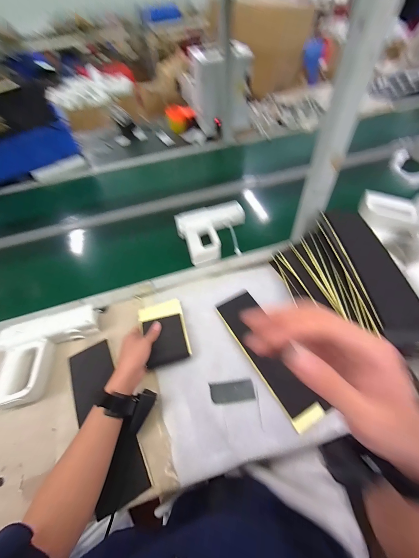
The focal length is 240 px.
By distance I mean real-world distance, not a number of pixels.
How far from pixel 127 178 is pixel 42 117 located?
1.281 feet

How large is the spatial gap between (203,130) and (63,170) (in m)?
0.695

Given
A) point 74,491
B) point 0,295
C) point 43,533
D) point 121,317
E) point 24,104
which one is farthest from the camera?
point 24,104

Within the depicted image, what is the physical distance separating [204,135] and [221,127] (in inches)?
3.71

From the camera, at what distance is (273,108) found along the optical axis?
124.6 centimetres

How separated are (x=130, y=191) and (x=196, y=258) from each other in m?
0.767

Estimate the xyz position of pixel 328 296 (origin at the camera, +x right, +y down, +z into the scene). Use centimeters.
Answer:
(25.2, 3.7, 49.8)

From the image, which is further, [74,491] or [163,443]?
[163,443]

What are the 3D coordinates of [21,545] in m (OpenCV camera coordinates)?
(-0.211, 0.299, 0.265)

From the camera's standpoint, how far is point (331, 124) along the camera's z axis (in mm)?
419

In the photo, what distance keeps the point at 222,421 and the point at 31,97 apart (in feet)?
4.448

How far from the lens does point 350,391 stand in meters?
0.160

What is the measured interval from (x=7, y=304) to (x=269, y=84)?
6.963ft

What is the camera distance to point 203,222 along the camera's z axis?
0.724 m

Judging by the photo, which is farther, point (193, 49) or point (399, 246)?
point (193, 49)

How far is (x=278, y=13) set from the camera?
1.492 m

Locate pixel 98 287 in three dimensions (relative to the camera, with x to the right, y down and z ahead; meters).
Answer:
(-0.435, 0.033, 0.929)

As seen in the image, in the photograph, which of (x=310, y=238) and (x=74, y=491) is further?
(x=310, y=238)

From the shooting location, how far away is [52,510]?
31.9cm

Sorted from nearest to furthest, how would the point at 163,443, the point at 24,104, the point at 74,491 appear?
1. the point at 74,491
2. the point at 163,443
3. the point at 24,104

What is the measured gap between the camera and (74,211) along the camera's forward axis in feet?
3.977

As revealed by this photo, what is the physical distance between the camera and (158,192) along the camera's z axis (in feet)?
4.074

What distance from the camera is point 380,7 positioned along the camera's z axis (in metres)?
0.302
